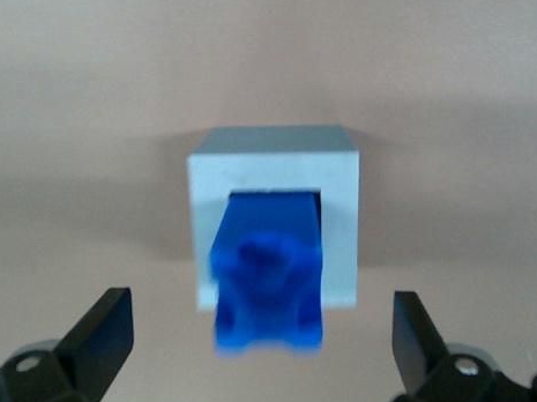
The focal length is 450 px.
### Can you estimate how wide the small bright-blue plastic block near <266, 251> actually is?
[1] 4 cm
[2] 8 cm
[3] 2 cm
1

